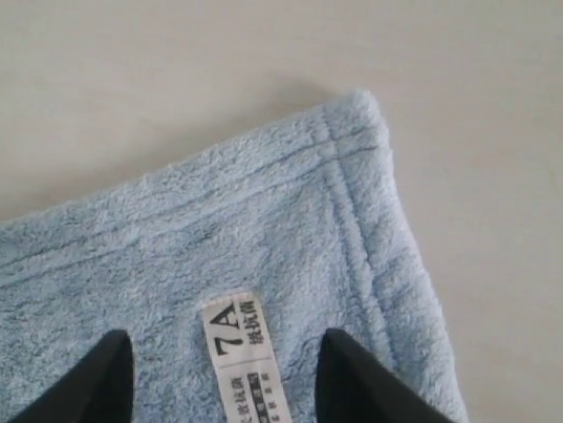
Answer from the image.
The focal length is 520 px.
Taken left-right from the claw, the tag at pixel (253, 383) is located 8 mm to the right.
With the gripper as reference, the towel at pixel (105, 273) sits to the left.
In end-effector coordinates, the vertical delta from the gripper's pointing axis to the tag at pixel (253, 383) is 27 mm down.
For the fingertips to be even with the towel at pixel (105, 273), the arm must advance 58 mm.
